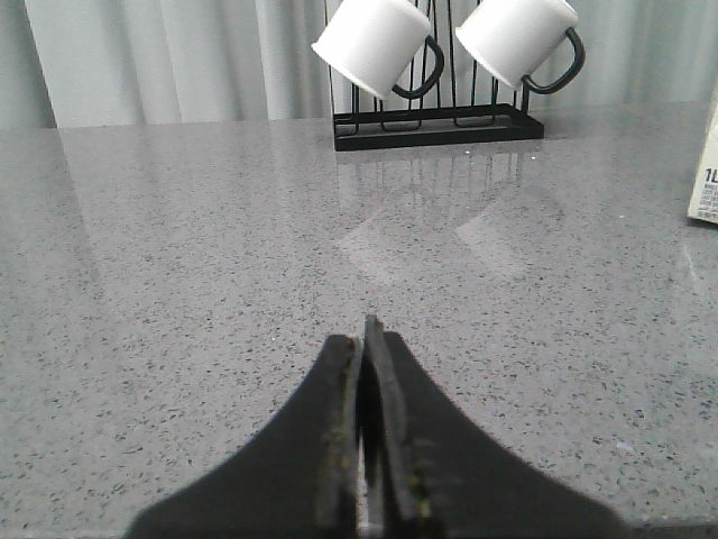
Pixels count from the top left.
How far from the camera would you say the spot at pixel <9, 432> is?
A: 0.39 m
B: 0.22 m
B

Estimate depth: the spot at pixel <205, 458>.
A: 0.44 m
B: 0.20 m
B

How far is the spot at pixel <527, 57> to the spot at pixel <508, 36>?
A: 0.03 m
B: 0.07 m
C: 0.14 m
A

How far away from the viewer does the spot at pixel <361, 161> sit?
A: 0.80 m
B: 0.37 m
C: 0.55 m
C

At what distance from the camera does the spot at pixel <527, 57> appear?
A: 0.13 m
B: 1.12 m
C: 0.54 m
D: 0.26 m
C

Where along the depth axis is the spot at pixel <508, 36>, counting from the camera?
A: 0.37 m
B: 0.74 m
C: 0.26 m
D: 0.53 m
D

Camera-wise, the spot at pixel <127, 61> or the spot at pixel <162, 297>, which is closer?
A: the spot at pixel <127, 61>
B: the spot at pixel <162, 297>
B

Measure the straight-line distance from the spot at pixel <205, 458> to the spot at pixel <162, 297>.
A: 0.08 m
B: 0.14 m
B

